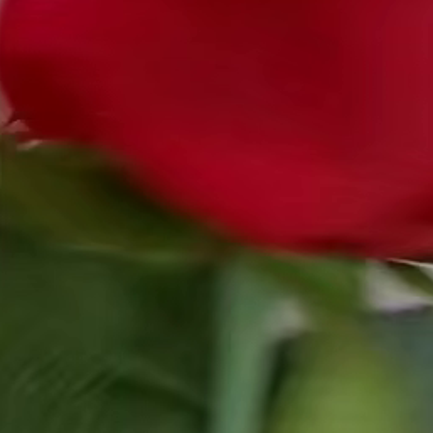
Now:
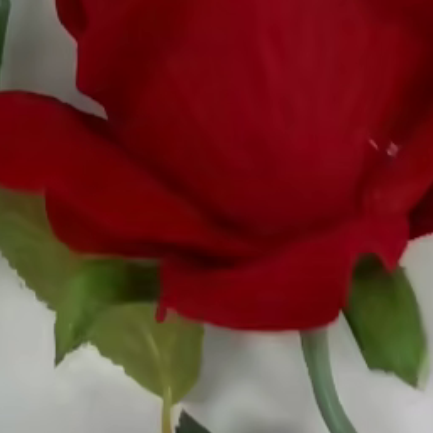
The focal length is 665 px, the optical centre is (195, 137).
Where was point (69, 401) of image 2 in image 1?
out of view
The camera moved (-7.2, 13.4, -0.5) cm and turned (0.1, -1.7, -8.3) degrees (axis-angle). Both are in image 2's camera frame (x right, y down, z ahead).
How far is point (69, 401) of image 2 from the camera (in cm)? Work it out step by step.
Same point in image 1: out of view, so can't triangulate
Depth by eye ~ 16.3 cm
